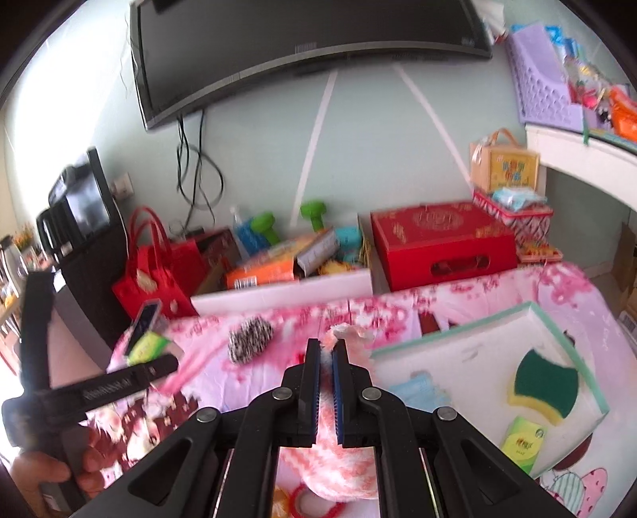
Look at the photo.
From where this photo was taken, how far away is the point at 149,320 in cm?
47.1
Measure the straight-line distance from the point at 528,339 to the point at 435,118. Measure in cm.
61.6
I'm trying to tell which is farther from the camera, the point at 246,369 or the point at 319,78.
point at 319,78
